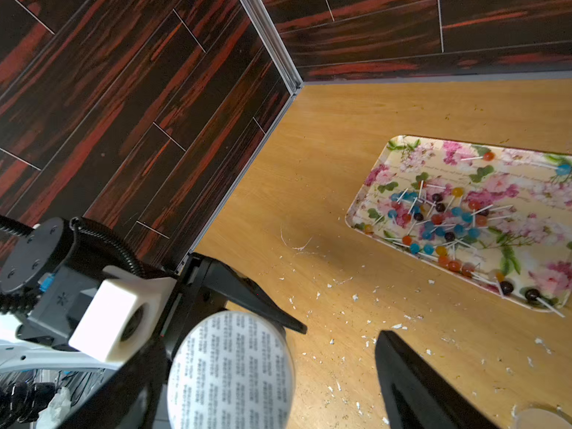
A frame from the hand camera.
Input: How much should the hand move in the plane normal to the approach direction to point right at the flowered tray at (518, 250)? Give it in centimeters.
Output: It's 33.9 centimeters to the right and 11.1 centimeters down in the gripper's frame.
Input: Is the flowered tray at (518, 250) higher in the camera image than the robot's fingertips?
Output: Yes.
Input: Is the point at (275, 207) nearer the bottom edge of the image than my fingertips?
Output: No.
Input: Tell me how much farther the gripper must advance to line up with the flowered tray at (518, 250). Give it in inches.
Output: 8.4 inches from the fingertips.
